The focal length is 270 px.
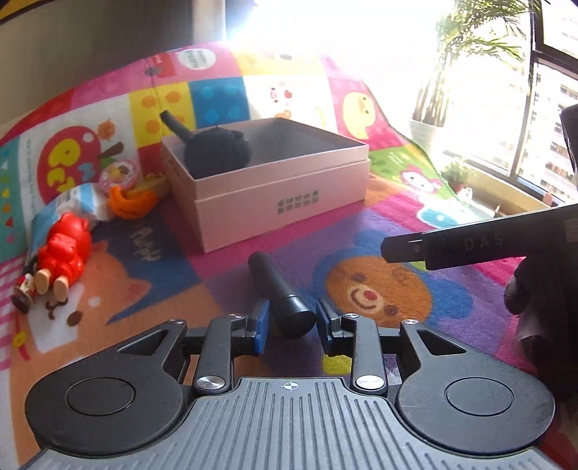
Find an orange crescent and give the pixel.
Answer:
[132,204]

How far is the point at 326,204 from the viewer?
0.282 metres

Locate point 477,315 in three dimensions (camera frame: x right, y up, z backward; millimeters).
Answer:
(145, -59, -166)

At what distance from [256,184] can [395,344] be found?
0.565ft

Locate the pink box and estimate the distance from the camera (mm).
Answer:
(285, 195), 246 mm

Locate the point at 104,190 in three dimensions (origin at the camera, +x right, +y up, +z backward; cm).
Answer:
(-22.4, 5.8, -26.9)

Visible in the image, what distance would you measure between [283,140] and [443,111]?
60.00 inches

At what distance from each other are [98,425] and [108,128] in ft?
1.322

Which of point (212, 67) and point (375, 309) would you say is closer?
point (375, 309)

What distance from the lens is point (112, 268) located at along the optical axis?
21.2 centimetres

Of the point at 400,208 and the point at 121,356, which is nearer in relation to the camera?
the point at 121,356

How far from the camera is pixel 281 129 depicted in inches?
16.16

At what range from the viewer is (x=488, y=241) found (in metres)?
0.106

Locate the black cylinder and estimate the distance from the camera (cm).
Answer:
(278, 289), 16.1 cm

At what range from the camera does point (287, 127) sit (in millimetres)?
398

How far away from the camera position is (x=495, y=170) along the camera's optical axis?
1.387 meters

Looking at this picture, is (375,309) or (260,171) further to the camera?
(260,171)

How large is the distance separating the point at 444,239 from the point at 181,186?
225 mm

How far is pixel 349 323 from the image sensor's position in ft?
0.333

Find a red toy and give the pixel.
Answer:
[65, 250]

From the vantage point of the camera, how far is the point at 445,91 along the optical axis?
1.298 metres
